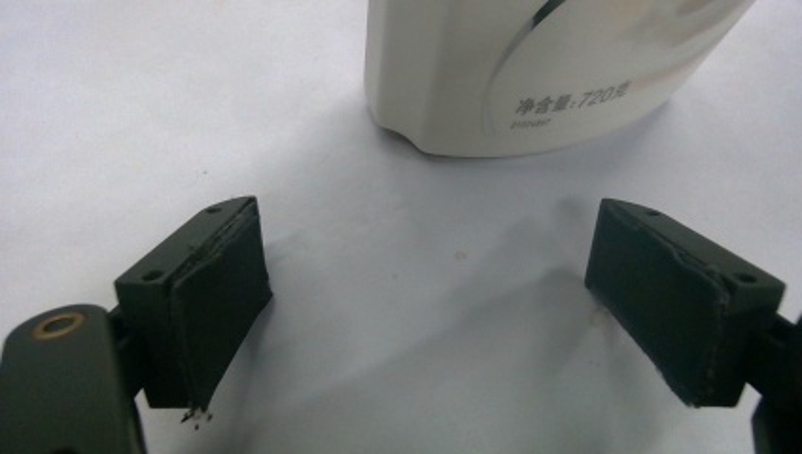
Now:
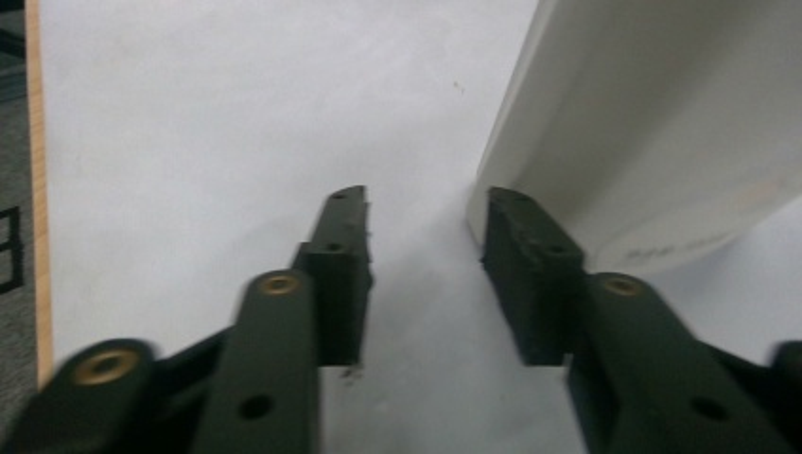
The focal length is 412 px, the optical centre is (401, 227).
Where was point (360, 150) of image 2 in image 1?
[260, 43]
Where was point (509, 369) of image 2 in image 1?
[406, 249]
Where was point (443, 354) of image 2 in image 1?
[334, 236]
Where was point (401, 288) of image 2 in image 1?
[294, 174]
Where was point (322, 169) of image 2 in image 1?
[217, 62]
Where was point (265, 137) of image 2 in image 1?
[157, 32]
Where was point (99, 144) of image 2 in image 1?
out of view
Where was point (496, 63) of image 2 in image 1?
out of view
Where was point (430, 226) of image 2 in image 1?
[330, 113]
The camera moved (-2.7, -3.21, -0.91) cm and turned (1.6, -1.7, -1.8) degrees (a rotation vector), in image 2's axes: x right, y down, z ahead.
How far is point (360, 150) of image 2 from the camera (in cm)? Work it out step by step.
Match in image 1: (260, 43)
Lens distortion: small
With the camera's turn undone = (260, 43) rotated by (-1.6, 1.7, 1.8) degrees = (281, 54)
Disparity in y = 54 - 150 = -96 px
Pixels from centre = 54 - 227 = -173 px
Depth = (focal length × move down - pixels from centre × move ahead) / disparity = (412 × (-3.21) - (-173) × (-0.91)) / (-96) = (-1322.52 - 157.43) / (-96) = -1479.95 / (-96) = 15.4 cm
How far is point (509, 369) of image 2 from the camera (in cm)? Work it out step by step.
Match in image 1: (406, 249)
Lens distortion: small
With the camera's turn undone = (406, 249) rotated by (-1.6, 1.7, 1.8) degrees = (417, 261)
Disparity in y = 261 - 369 = -108 px
Pixels from centre = 261 - 227 = 34 px
Depth = (focal length × move down - pixels from centre × move ahead) / disparity = (412 × (-3.21) - 34 × (-0.91)) / (-108) = (-1322.52 - (-30.94)) / (-108) = -1291.58 / (-108) = 12.0 cm
